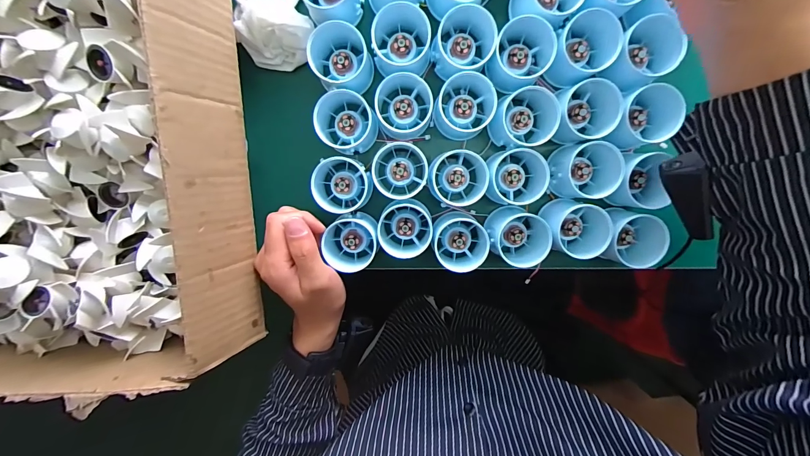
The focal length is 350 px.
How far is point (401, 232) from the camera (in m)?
0.325
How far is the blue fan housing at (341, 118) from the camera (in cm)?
33.5
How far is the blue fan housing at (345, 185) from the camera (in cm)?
34.2
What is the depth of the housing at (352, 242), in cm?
35.3
